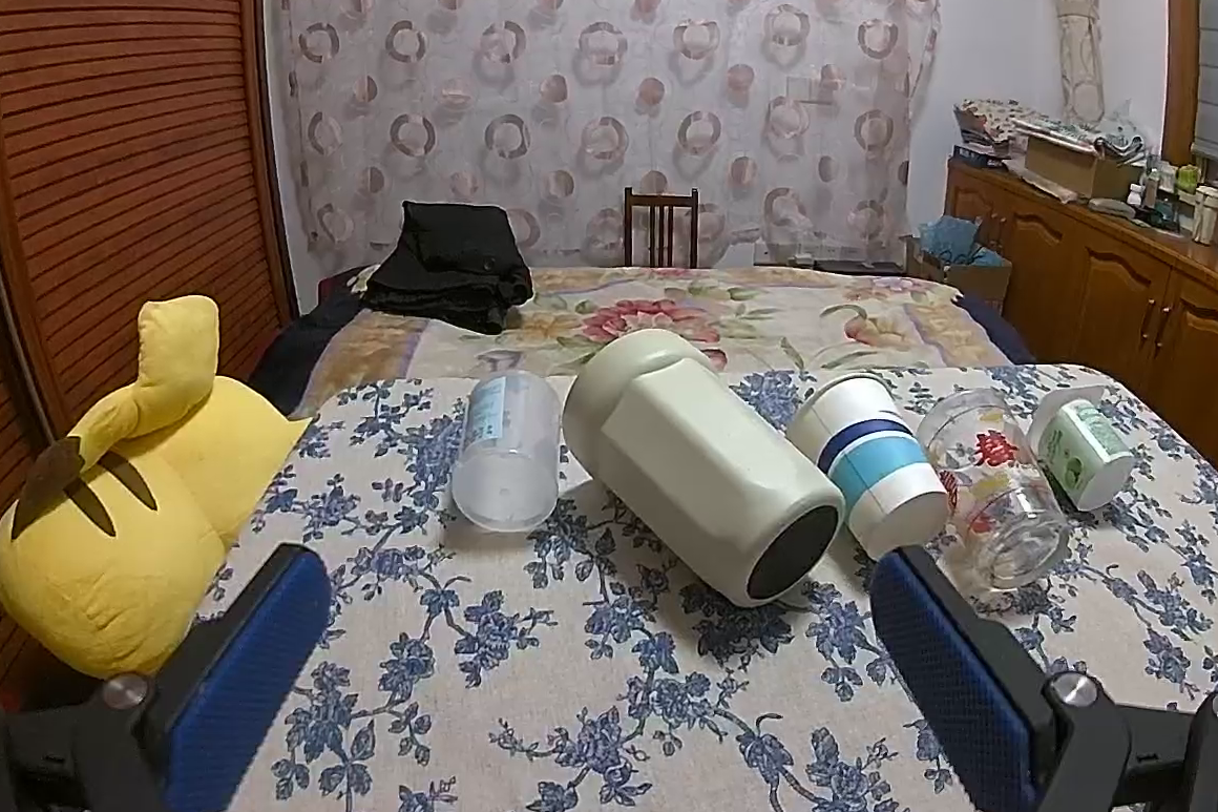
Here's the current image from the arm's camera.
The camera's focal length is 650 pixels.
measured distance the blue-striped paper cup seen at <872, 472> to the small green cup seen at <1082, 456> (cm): 15.8
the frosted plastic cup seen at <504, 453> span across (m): 0.051
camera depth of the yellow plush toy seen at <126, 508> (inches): 18.3
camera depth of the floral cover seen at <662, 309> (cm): 133.8
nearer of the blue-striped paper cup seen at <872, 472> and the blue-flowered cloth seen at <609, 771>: blue-flowered cloth
